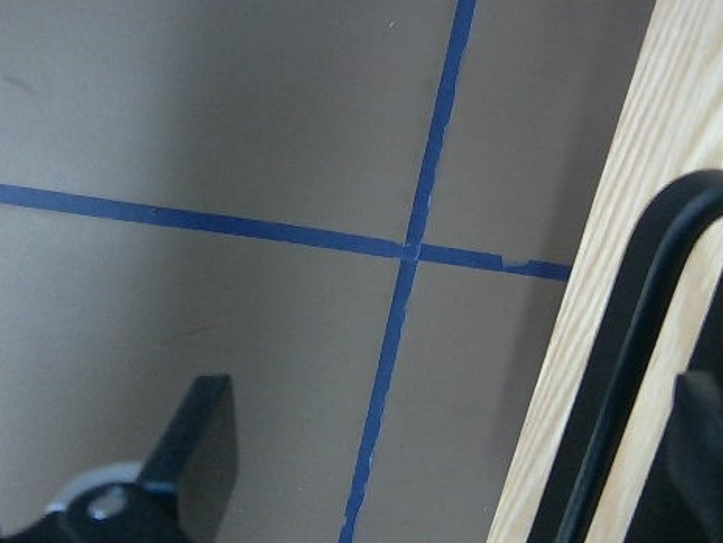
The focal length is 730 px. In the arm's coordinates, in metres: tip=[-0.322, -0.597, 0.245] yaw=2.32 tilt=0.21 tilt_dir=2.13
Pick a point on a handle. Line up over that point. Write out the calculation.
Handle: at (636, 312)
Where the gripper would land: (337, 182)
Error right in the picture ≈ 0.034 m
Error up in the picture ≈ 0.022 m (as if seen from straight overhead; perspective puts the point's pixel below the landing spot)
Picture right, in the arm's axes = (cos(yaw), sin(yaw)) = (cos(2.32), sin(2.32)) = (-0.681, 0.732)
Picture up, in the arm's axes = (-sin(yaw), cos(yaw)) = (-0.732, -0.681)
Move = error right × picture right + error up × picture up = 0.034 × (-0.681, 0.732) + 0.022 × (-0.732, -0.681) = (-0.039, 0.010) m
Goal = tip + move = (-0.322, -0.597) + (-0.039, 0.010) = (-0.361, -0.587) m
Distance to move = √((-0.039)² + 0.010²) = 0.040 m
Lined up to begin with (within 0.02 m)? 0.040 ≥ 0.02, so no
